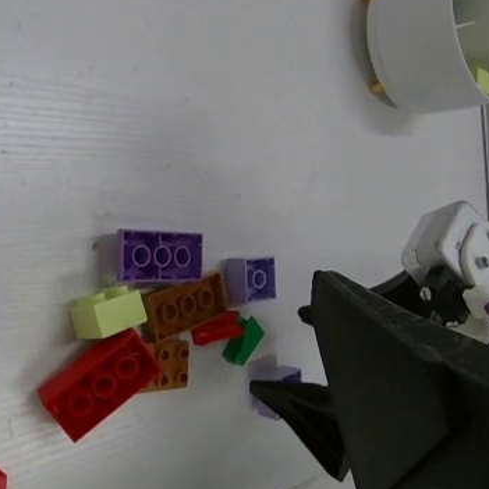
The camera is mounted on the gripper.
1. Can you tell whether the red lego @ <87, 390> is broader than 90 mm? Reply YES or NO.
NO
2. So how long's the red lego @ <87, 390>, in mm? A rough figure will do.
62
